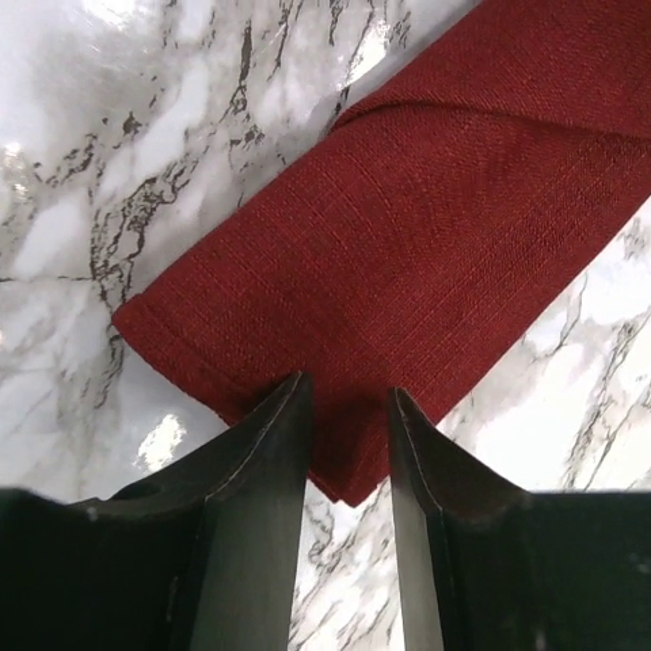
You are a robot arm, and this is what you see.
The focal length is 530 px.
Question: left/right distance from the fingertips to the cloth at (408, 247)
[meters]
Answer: 0.019 m to the right

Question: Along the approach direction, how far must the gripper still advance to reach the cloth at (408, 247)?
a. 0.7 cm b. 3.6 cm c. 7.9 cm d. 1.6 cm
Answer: b

